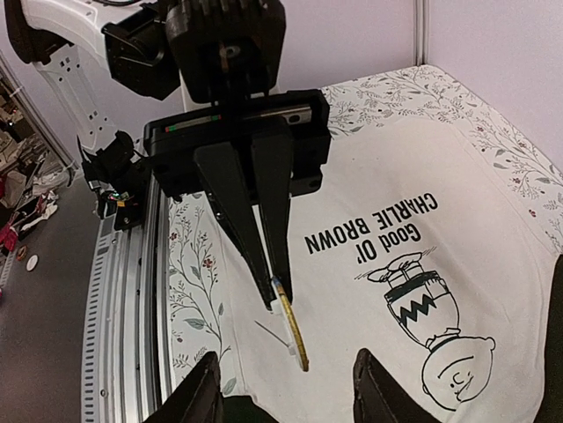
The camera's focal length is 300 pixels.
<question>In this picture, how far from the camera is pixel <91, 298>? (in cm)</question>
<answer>42.9 cm</answer>
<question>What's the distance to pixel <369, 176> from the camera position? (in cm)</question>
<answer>47.1 cm</answer>
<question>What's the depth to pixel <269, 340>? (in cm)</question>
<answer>33.9 cm</answer>
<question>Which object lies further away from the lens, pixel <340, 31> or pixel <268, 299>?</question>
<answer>pixel <340, 31></answer>
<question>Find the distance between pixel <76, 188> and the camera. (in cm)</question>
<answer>65.8 cm</answer>
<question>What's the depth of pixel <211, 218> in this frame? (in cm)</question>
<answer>48.6 cm</answer>
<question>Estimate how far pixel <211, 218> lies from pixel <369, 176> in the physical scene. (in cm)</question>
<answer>26.8 cm</answer>
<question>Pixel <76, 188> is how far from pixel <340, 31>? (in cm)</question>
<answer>77.9 cm</answer>
